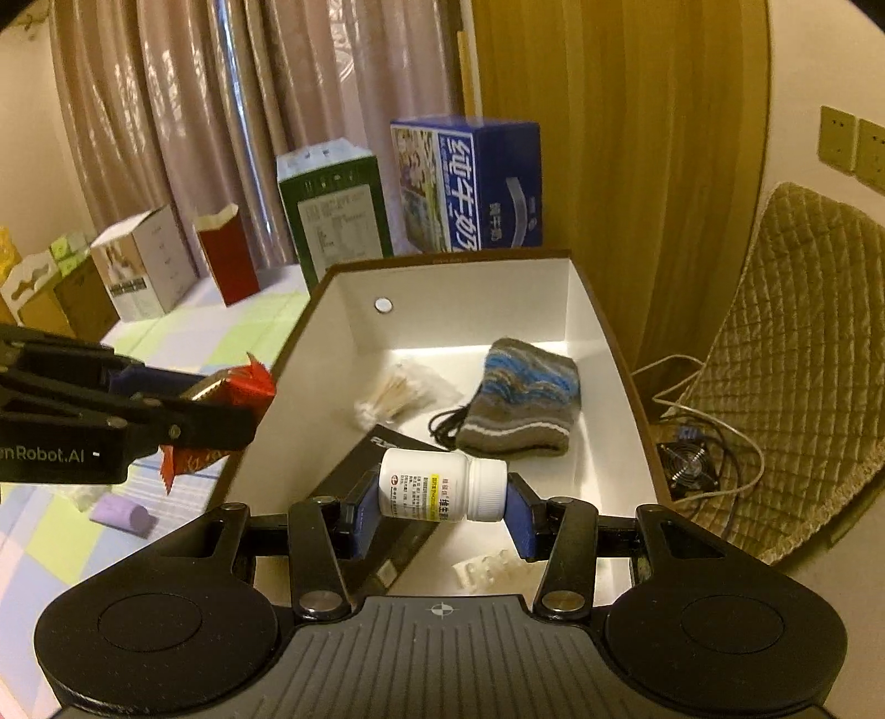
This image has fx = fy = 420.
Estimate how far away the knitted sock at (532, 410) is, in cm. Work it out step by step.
True size ≈ 8.3 cm
Opposite edges: (477, 391), (572, 424)
Size in pixels = √((572 - 477)² + (424 - 391)²) = 101 px
Depth = focal length × true size / size in pixels = 420 × 8.3 / 101 = 34.5 cm
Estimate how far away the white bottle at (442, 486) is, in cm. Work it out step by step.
True size ≈ 2.3 cm
Opposite edges: (440, 521), (444, 452)
Size in pixels = √((444 - 440)² + (521 - 452)²) = 69 px
Depth = focal length × true size / size in pixels = 420 × 2.3 / 69 = 14.0 cm
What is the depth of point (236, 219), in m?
0.554
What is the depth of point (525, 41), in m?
0.421
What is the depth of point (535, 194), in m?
0.452
